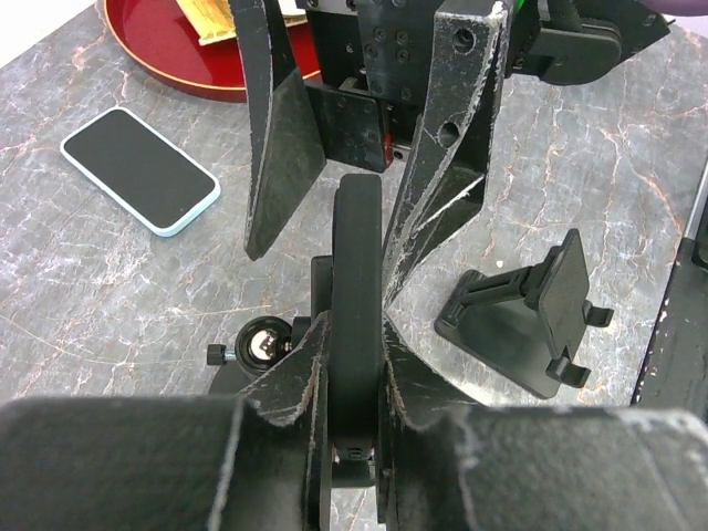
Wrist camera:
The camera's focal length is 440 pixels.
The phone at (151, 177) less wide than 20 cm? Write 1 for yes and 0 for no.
1

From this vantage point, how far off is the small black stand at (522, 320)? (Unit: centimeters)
Around 38.1 cm

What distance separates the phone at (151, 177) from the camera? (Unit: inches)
Around 15.9 in

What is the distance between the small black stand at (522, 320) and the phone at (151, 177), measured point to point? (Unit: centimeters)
Around 36.4 cm

